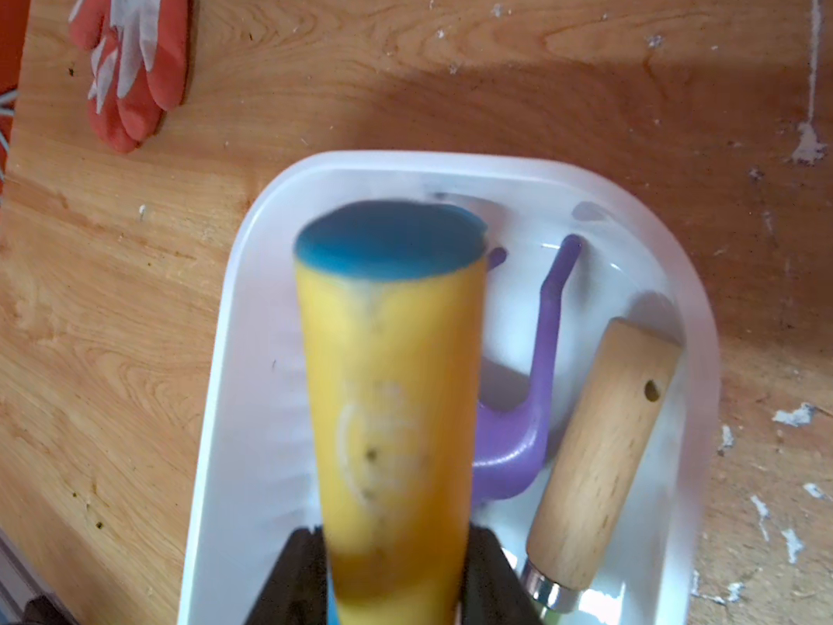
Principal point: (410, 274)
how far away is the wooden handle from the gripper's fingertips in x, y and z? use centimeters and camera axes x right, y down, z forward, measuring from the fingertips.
(6.7, -0.8, 6.9)
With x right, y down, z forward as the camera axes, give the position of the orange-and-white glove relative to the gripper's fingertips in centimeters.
(-17.5, -19.1, 23.3)
